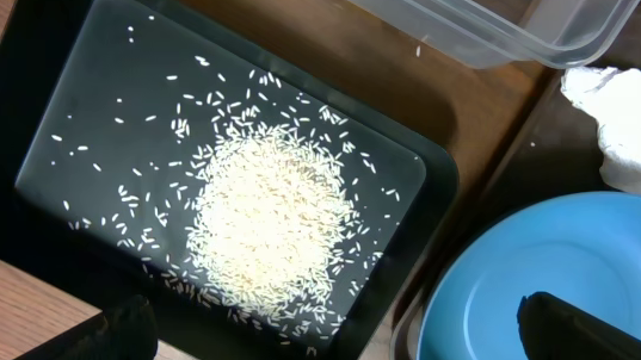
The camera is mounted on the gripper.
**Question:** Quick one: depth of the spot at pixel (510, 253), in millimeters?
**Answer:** About 256mm

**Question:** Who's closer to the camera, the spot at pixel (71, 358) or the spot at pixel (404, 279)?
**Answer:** The spot at pixel (71, 358)

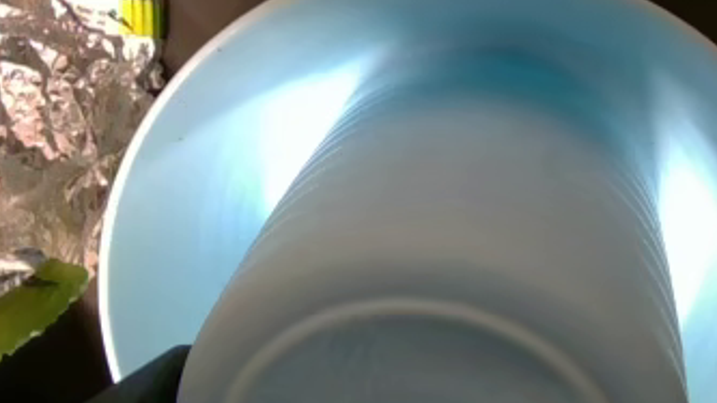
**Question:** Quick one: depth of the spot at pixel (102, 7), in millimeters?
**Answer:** About 154mm

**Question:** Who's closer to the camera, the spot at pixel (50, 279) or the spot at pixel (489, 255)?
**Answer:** The spot at pixel (489, 255)

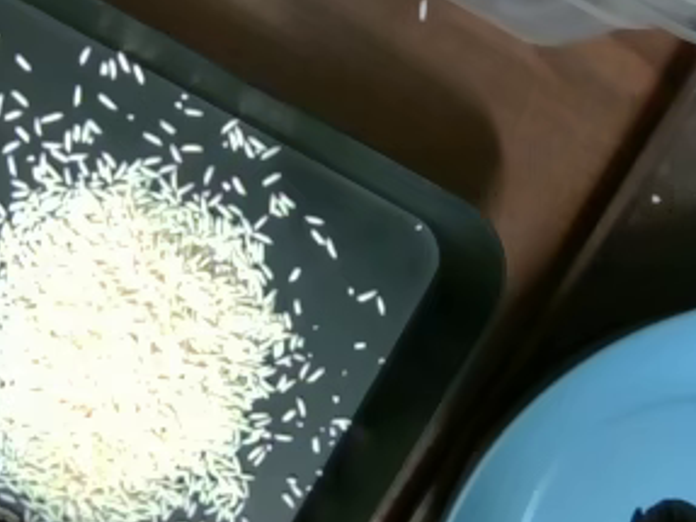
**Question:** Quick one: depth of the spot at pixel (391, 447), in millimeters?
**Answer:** About 257mm

